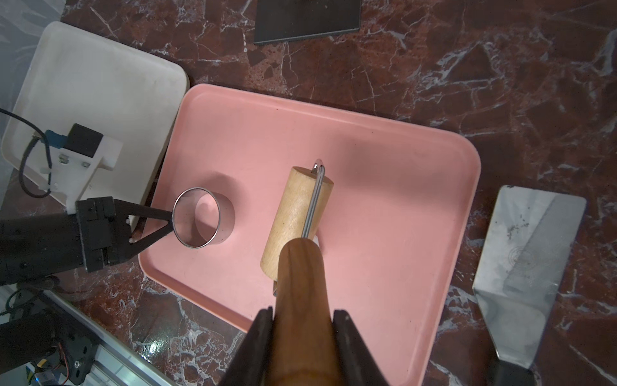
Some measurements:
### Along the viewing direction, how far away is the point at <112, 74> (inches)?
~14.7 inches

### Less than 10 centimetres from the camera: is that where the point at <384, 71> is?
No

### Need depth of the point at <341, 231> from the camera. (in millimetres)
~252 millimetres

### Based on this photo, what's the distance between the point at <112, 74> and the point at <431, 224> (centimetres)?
~53.3 centimetres

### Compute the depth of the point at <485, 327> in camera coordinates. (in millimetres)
~213 millimetres

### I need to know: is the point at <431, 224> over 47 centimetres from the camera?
No

